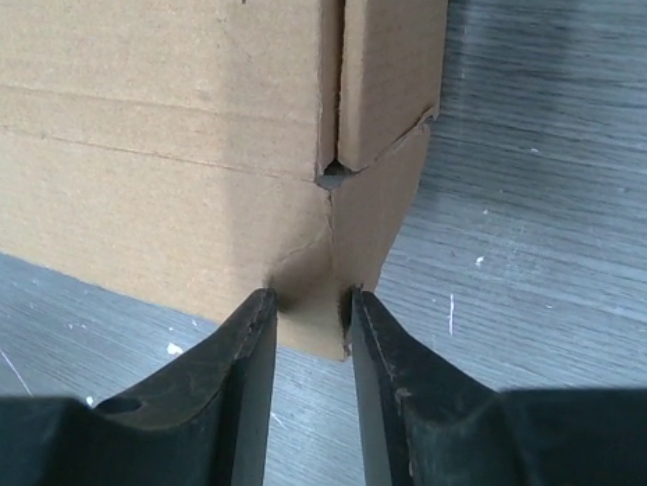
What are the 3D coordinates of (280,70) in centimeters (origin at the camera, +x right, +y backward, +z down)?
(-1.0, -12.1, -3.9)

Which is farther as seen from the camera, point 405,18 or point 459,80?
point 459,80

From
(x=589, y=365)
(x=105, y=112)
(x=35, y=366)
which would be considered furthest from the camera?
(x=35, y=366)

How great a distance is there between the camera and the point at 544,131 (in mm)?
160

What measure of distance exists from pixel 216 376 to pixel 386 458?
3.1 cm

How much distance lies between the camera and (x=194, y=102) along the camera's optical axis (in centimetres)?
13.5

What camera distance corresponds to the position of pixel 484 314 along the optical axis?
0.19 meters

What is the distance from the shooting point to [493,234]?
18.0cm

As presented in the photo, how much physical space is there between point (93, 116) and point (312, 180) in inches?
2.74

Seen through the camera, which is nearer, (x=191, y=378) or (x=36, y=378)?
(x=191, y=378)

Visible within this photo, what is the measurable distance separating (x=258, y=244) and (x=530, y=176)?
86mm

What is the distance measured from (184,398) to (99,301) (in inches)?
9.75

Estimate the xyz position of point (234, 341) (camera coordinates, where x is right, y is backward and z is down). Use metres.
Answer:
(-0.017, -0.104, 0.019)

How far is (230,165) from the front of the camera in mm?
138

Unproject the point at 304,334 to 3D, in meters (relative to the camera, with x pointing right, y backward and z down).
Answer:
(-0.006, -0.154, 0.026)

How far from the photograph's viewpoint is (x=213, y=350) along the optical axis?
3.92 inches

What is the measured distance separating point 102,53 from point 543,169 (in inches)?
5.11

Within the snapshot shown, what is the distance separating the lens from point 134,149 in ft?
0.49

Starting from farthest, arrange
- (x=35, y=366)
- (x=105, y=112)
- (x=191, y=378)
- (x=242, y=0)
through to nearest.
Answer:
(x=35, y=366) → (x=105, y=112) → (x=242, y=0) → (x=191, y=378)

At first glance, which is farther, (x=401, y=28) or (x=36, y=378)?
(x=36, y=378)

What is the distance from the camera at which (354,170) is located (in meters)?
0.13

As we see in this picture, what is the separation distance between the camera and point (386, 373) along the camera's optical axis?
0.290 ft
